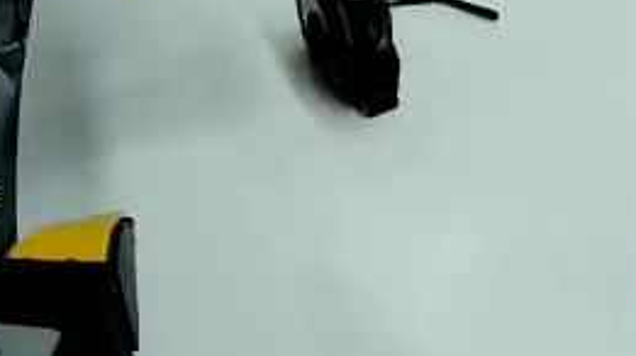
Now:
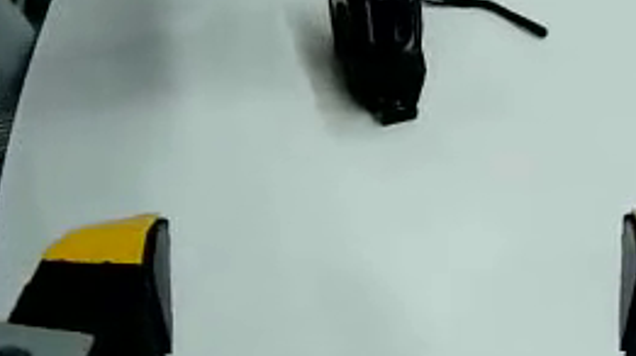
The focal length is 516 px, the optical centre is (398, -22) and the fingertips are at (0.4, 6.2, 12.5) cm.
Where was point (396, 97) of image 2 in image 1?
[378, 89]
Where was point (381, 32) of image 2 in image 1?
[357, 32]
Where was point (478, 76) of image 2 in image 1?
[446, 66]
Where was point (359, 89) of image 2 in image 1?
[342, 86]
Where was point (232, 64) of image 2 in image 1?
[214, 85]
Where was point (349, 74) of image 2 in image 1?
[329, 75]
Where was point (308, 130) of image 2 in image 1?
[294, 134]
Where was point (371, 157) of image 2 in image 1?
[356, 155]
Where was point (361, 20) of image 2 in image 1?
[337, 23]
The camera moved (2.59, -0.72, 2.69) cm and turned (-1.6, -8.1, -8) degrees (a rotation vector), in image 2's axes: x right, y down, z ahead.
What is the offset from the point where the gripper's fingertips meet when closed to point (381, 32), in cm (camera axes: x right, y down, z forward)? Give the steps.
Same point in image 1: (357, 32)
Lens distortion: small
With the camera's turn undone = (357, 32) rotated by (1.6, 8.1, 8) degrees = (424, 16)
Shift in x = 424 - 381 = 43 px
Pixels from centre = 424 - 398 = 26 px
Depth = (focal length * move right - pixels from centre * move ahead) / shift = (516 * 2.59 - 26 * 2.69) / 43 = (1336.44 - 69.94) / 43 = 1266.5 / 43 = 29.5 cm
Right of the camera = (x - centre x) * depth / focal length = (381 - 398) * 29.5 / 516 = -1.0 cm
Down from the camera = (y - centre y) * depth / focal length = (32 - (-22)) * 29.5 / 516 = 3.1 cm
From the fingertips = (right, down, depth) - fingertips = (-1.0, 3.1, 29.5) - (0.4, 6.2, 12.5) = (-1.4, -3.1, 17.0) cm
Is that point where the fingertips would close? no
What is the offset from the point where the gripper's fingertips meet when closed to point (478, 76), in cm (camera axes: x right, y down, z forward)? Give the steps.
Same point in image 1: (446, 66)
Lens distortion: small
With the camera's turn undone = (446, 66) rotated by (1.6, 8.1, 8) degrees = (508, 64)
Shift in x = 508 - 478 = 30 px
Pixels from centre = 508 - 398 = 110 px
Depth = (focal length * move right - pixels from centre * move ahead) / shift = (516 * 2.59 - 110 * 2.69) / 30 = (1336.44 - 295.9) / 30 = 1040.54 / 30 = 34.7 cm
Right of the camera ~ 5.5 cm
Down from the camera ~ 6.8 cm
From the fingertips = (right, down, depth) - fingertips = (5.5, 6.8, 34.7) - (0.4, 6.2, 12.5) = (5.1, 0.6, 22.2) cm
Is that point where the fingertips would close? no
